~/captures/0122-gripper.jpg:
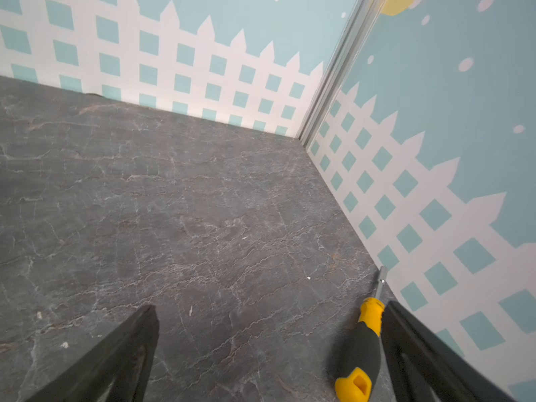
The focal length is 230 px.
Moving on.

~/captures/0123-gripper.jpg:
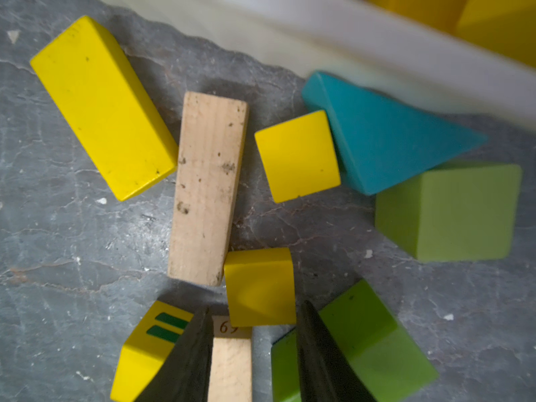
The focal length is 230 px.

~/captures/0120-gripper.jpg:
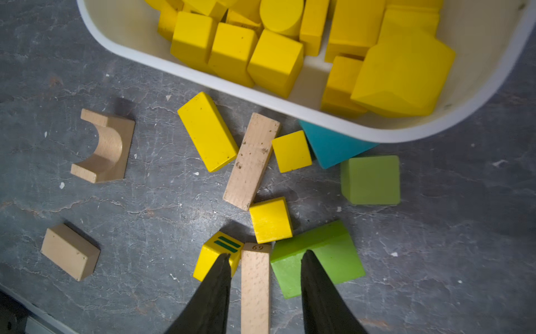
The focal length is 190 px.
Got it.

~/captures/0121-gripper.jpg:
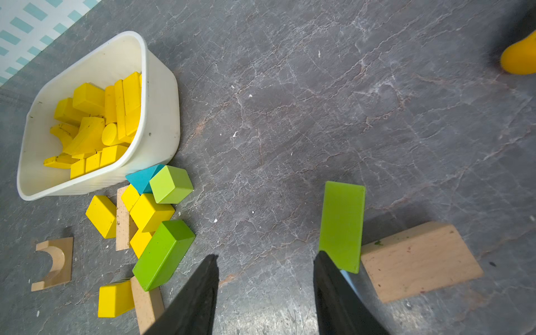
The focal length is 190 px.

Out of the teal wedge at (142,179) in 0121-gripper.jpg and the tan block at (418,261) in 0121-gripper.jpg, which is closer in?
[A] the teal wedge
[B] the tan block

[B]

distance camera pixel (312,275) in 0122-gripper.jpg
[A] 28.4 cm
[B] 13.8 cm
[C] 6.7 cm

[A]

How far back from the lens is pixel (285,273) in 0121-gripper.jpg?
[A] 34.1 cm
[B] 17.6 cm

[B]

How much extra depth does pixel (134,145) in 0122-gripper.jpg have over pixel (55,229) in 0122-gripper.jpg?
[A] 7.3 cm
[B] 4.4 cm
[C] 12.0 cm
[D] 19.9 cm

[C]

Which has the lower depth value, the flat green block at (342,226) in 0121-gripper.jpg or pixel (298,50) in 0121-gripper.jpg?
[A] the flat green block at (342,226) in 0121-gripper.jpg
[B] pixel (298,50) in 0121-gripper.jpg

[A]

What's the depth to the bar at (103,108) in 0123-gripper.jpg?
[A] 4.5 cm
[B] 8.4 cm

[B]

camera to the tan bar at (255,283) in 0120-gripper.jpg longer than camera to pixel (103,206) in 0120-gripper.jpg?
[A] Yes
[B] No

[B]

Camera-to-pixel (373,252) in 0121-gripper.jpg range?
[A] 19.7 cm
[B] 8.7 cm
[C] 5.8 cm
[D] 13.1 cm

[D]

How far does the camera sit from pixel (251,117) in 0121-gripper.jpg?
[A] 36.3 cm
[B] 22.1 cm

[B]

